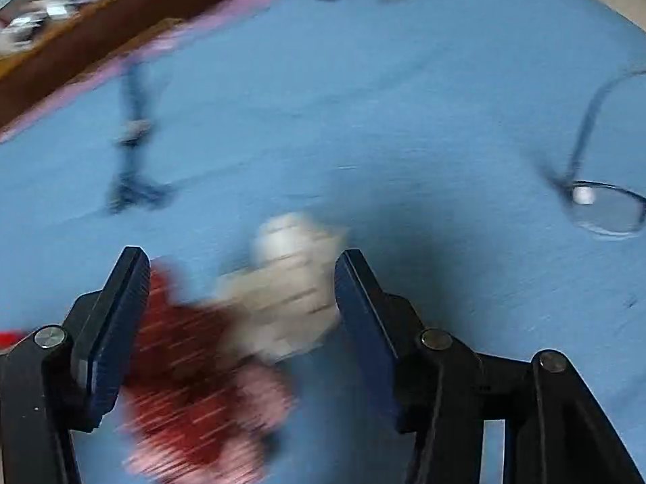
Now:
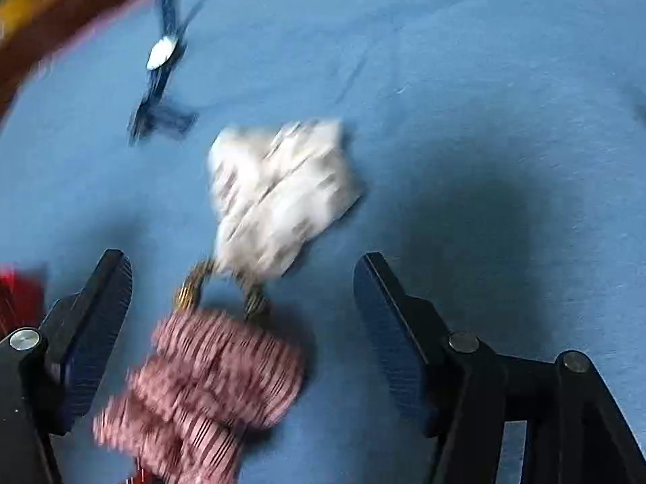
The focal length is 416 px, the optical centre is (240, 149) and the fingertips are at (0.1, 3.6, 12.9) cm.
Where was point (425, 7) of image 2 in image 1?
[367, 88]
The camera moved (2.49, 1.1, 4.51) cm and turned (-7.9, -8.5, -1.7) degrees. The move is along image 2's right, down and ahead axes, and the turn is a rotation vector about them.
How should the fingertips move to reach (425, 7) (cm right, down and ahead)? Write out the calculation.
Match in image 1: (367, 88)
Lens distortion: too large to triangulate
Depth by eye ≈ 26.4 cm
Right of the camera ≈ 13.2 cm
Down from the camera ≈ -10.2 cm
From the fingertips = (right, down, depth) − fingertips = (13.2, -10.2, 26.4) − (0.1, 3.6, 12.9) = (13.1, -13.8, 13.5) cm
Would closing now pinch that exact spot? no
